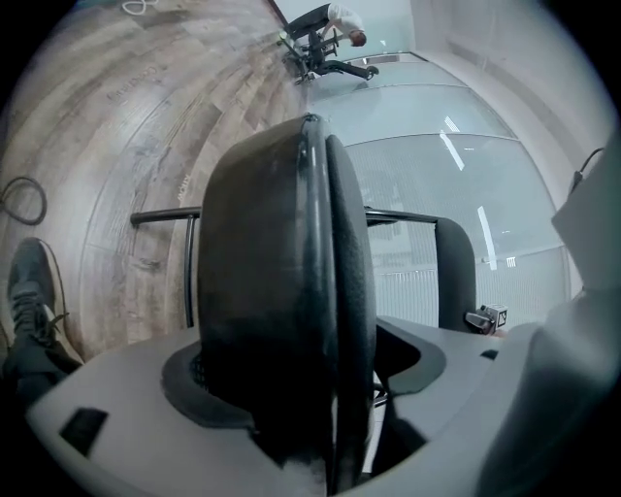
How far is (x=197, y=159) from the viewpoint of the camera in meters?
0.35

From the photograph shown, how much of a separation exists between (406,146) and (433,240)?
881 mm

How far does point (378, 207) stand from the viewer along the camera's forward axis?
39.99 inches

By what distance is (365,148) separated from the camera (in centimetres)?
114.3

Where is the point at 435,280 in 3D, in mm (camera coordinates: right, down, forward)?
(795, 201, 768)

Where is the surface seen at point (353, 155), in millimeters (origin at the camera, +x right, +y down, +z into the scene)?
(382, -846, 1172)

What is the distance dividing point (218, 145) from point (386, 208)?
3.502 feet

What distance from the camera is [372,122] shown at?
1177 mm

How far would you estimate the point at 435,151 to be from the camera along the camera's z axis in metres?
0.91

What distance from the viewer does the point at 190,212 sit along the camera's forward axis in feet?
0.75

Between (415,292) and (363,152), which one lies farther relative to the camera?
(363,152)

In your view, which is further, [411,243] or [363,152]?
[363,152]

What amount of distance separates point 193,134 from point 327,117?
1.71 m

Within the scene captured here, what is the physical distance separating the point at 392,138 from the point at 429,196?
676mm

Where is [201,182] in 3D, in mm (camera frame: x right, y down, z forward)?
(-347, -211, 374)

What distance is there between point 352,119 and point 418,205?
120.6 centimetres

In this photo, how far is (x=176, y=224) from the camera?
304 mm

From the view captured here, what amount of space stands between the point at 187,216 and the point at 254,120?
751 mm

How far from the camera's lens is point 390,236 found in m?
0.94

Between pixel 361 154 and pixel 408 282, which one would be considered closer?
pixel 408 282

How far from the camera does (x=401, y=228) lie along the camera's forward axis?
3.021 feet
